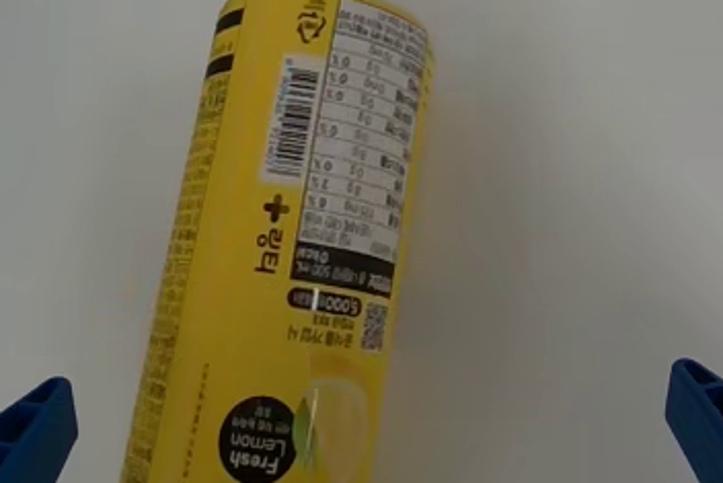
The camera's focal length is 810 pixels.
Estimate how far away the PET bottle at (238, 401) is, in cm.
20.4
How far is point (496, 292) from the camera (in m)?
0.239
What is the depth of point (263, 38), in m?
0.208
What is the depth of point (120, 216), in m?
0.278
